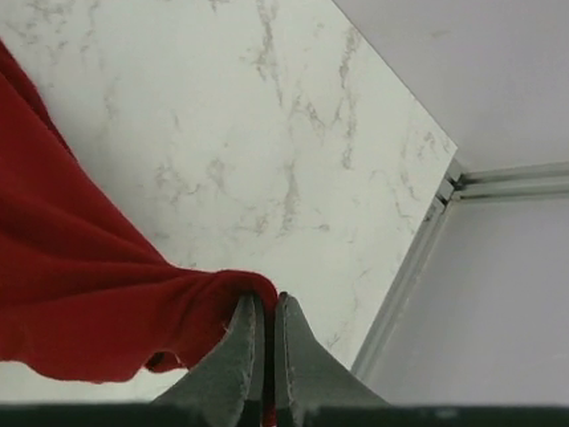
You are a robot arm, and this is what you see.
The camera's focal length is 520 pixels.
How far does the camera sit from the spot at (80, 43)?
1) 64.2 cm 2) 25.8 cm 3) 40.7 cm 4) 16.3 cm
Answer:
3
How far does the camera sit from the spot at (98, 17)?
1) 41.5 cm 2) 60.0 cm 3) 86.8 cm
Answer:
1
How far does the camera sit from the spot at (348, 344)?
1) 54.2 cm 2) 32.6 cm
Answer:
1
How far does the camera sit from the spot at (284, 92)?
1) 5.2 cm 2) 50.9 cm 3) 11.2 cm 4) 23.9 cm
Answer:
2
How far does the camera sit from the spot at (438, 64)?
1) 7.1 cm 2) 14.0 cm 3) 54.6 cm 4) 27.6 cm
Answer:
3
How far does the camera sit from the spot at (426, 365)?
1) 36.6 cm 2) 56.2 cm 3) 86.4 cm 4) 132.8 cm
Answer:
2
